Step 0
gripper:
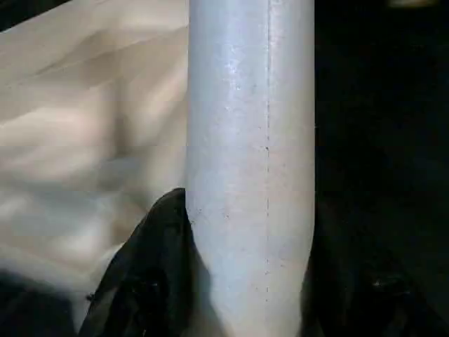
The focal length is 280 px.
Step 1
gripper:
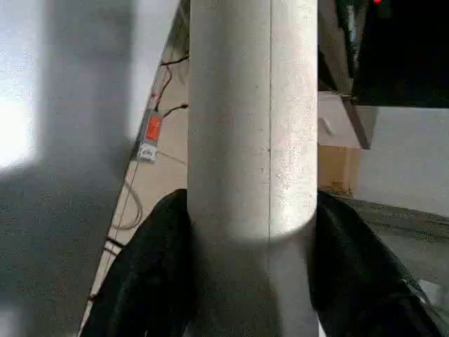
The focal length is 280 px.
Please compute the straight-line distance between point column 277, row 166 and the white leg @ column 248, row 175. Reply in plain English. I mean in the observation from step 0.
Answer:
The direct distance between point column 277, row 166 and the white leg @ column 248, row 175 works out to 0.9 centimetres.
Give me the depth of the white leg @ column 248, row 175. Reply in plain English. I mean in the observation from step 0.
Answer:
The distance between the lens and the white leg @ column 248, row 175 is 8.3 centimetres.
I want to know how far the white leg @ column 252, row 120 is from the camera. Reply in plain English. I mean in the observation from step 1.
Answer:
The depth of the white leg @ column 252, row 120 is 7.3 centimetres.
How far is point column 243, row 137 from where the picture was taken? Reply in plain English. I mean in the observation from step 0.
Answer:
The estimated depth of point column 243, row 137 from the camera is 8.3 centimetres.
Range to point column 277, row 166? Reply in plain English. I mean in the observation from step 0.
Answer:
The estimated depth of point column 277, row 166 from the camera is 8.4 centimetres.
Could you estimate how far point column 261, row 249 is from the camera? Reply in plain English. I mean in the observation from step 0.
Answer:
Measured from the camera, point column 261, row 249 is 8.3 centimetres away.
